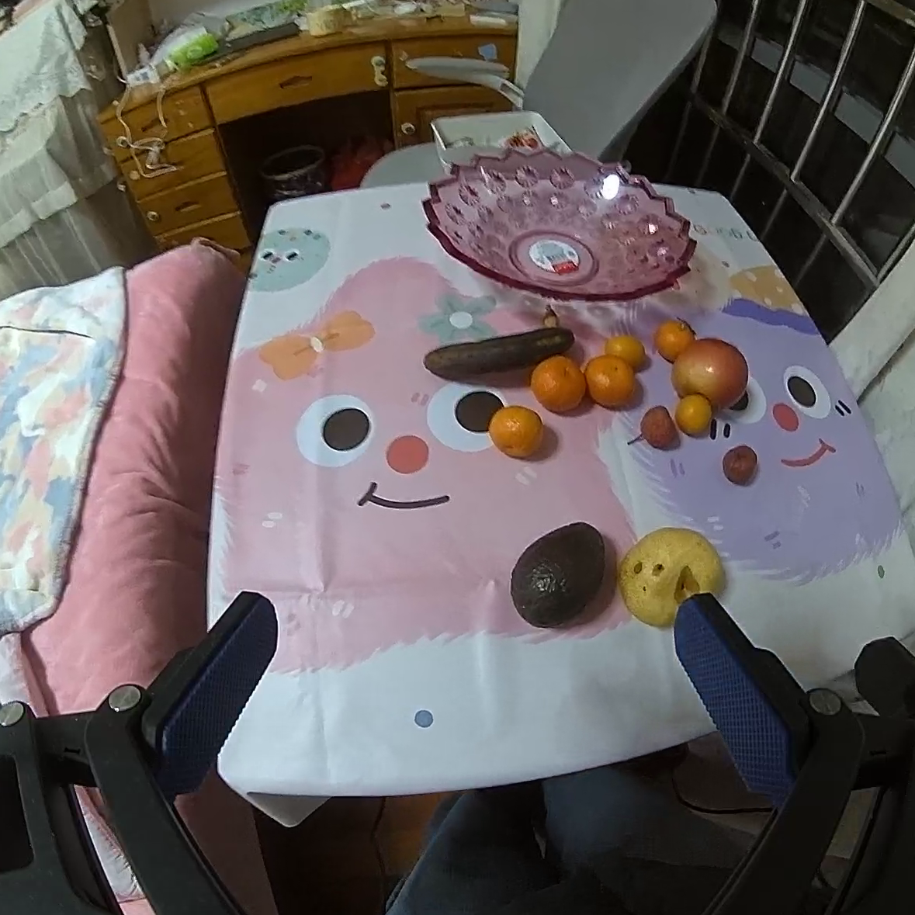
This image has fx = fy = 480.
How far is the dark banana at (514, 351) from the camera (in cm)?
40.3
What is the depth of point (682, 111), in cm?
73.5
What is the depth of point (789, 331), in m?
0.452
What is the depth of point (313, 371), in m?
0.411
